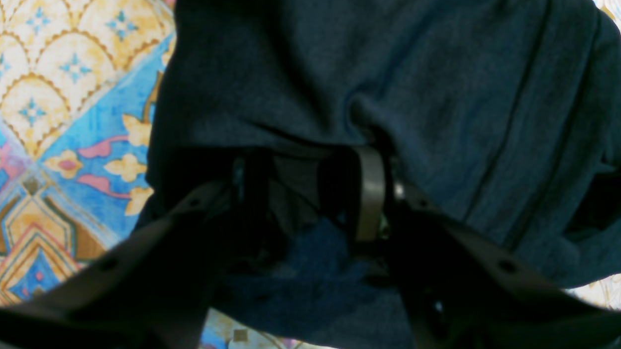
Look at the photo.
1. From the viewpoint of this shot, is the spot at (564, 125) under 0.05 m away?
No.
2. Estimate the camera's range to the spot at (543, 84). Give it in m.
Approx. 0.127 m.
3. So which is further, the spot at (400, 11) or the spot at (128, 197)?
The spot at (128, 197).
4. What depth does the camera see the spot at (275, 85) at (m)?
Approx. 0.109 m.
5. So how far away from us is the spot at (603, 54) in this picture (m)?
Approx. 0.127 m.
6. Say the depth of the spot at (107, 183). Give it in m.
Approx. 0.128 m.
